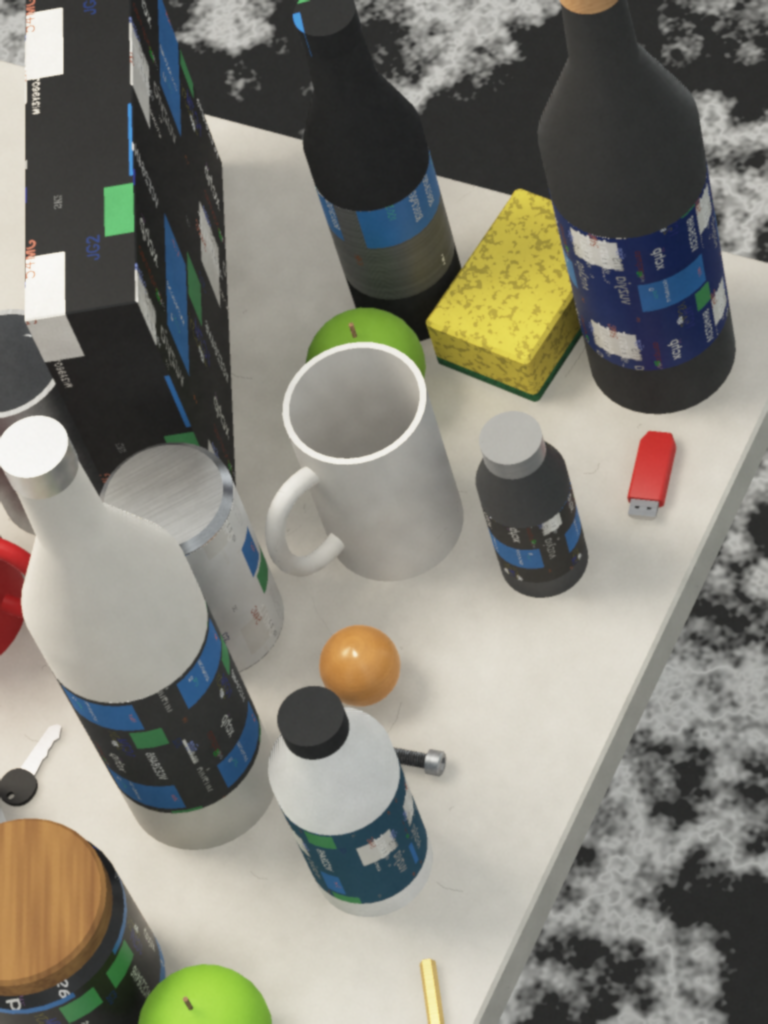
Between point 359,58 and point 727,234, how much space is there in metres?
1.01

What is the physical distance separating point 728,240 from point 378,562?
0.96 m

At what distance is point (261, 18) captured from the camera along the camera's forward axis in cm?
267.2

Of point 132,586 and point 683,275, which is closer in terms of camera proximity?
point 132,586

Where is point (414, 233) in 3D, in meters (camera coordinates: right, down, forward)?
(0.015, -0.140, 1.584)

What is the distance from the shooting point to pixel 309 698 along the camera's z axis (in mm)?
1381

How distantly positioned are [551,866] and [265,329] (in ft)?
1.18

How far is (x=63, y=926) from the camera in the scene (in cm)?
139.4

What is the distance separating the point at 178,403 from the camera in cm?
150.9

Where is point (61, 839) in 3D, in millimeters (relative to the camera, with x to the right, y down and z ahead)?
(-146, 148, 1418)

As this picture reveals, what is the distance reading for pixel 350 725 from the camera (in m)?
1.39

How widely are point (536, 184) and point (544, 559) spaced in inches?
40.78

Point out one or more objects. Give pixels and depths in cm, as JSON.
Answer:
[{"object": "mug", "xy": [376, 494], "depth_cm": 151.2}, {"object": "plug", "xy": [651, 474], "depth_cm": 157.5}]

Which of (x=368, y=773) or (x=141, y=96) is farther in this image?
(x=141, y=96)

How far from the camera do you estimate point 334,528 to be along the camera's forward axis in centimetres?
155.4

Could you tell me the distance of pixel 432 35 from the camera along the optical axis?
262.6 centimetres

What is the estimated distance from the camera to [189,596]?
1.38 metres

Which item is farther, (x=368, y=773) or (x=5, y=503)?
(x=5, y=503)
